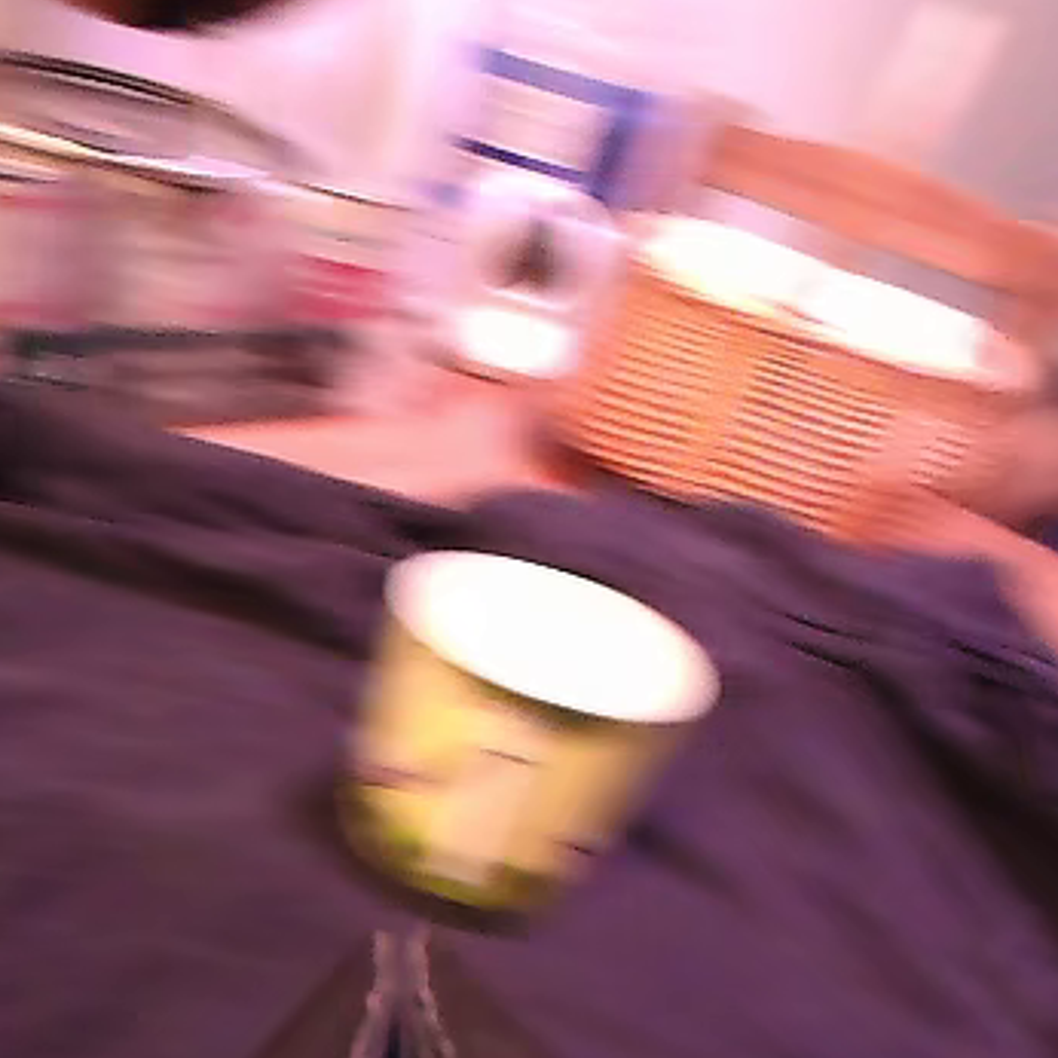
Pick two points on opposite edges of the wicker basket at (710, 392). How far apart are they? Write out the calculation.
Physical size ≈ 20.5 cm
Edge pixels: (604, 326), (974, 463)
Size in pixels = √((974 - 604)² + (463 - 326)²) = 395 px
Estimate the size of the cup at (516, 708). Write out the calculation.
Physical size ≈ 10.9 cm
Edge pixels: (425, 892), (581, 580)
Size in pixels = √((581 - 425)² + (892 - 580)²) = 349 px
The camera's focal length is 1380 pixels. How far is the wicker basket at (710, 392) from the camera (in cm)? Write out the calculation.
Distance from the camera = focal length · physical size / size in pixels = 1380 · 20.5 / 395 = 71.6 cm
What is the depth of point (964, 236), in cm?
86.5
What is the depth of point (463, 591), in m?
0.417
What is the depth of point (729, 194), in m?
0.876
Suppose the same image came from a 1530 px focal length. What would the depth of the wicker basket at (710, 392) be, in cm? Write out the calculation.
Distance from the camera = focal length · physical size / size in pixels = 1530 · 20.5 / 395 = 79.4 cm
